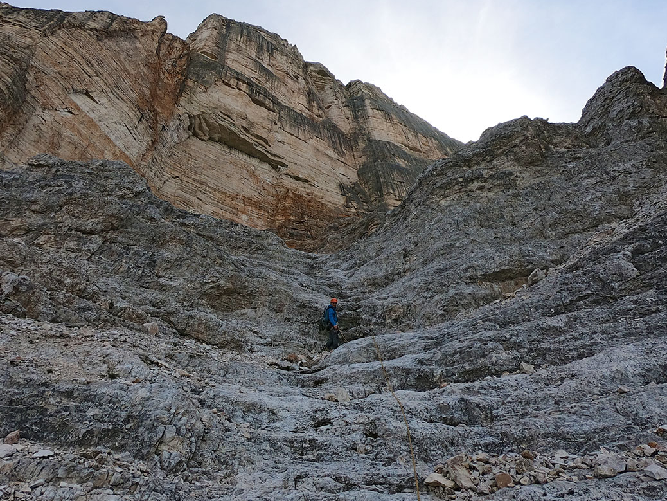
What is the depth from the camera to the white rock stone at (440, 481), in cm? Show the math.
Edge pixels: (423, 482), (456, 487)
Real size across the line of sight ≈ 38.2 cm
Size in pixels = sqrt((456 - 423)^2 + (487 - 482)^2) = 33 px
Focal length ≈ 430 px
Depth = focal length * real size / size in pixels = 430 * 38.2 / 33 = 497.8 cm
